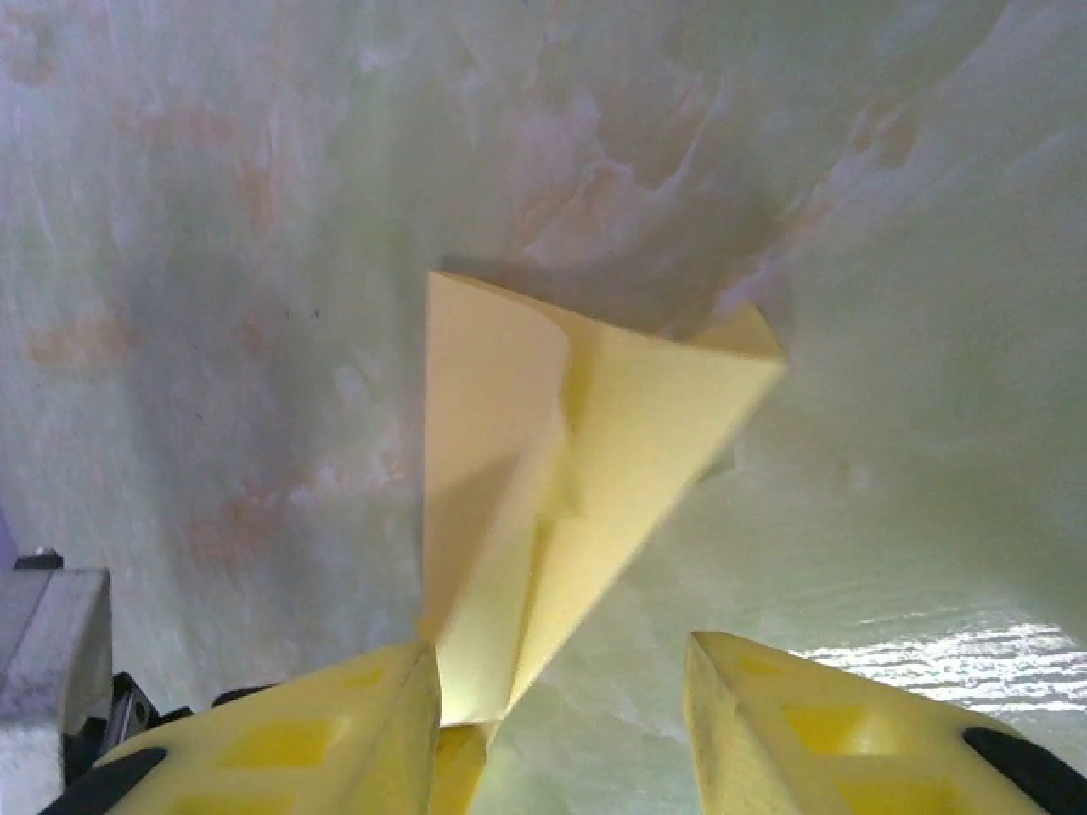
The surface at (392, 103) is 0.0 centimeters above the table.
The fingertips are 4.9 centimeters off the table.
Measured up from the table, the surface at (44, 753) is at 9.4 centimeters.
